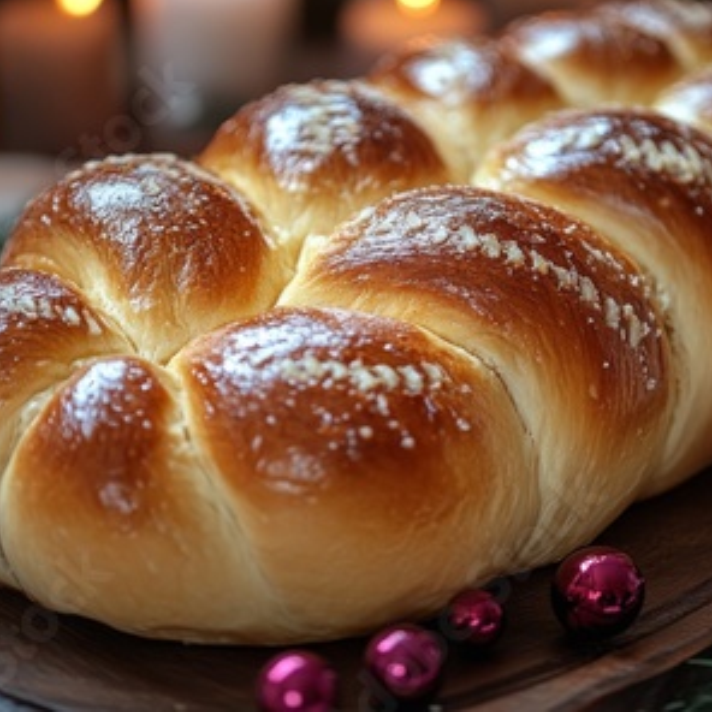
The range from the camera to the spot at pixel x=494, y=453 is 24 in.
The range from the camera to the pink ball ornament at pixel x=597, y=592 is 24 in.
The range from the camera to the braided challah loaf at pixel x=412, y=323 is 25 in.
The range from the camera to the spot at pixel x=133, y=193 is 26 in.
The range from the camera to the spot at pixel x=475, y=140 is 30 in.
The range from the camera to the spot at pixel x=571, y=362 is 25 in.
